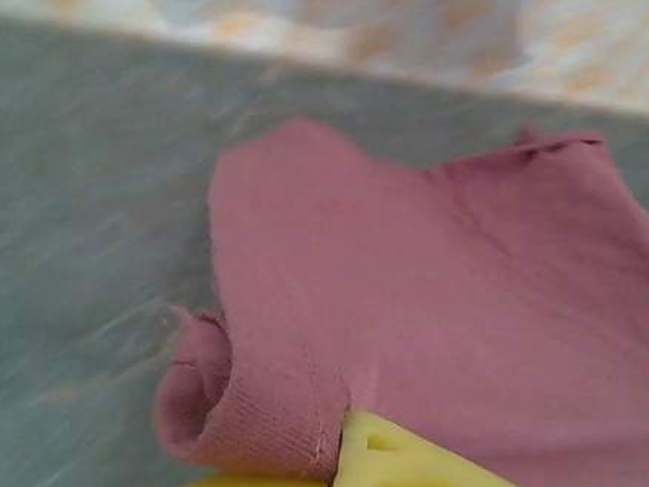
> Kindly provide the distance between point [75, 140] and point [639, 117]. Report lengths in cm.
68.4cm
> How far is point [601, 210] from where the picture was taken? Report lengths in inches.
The depth is 15.8in.
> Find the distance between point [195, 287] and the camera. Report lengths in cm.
Roughly 44.4cm.
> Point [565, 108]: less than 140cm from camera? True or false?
true
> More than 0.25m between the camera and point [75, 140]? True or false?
true
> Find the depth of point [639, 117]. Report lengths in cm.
Its depth is about 75.4cm.
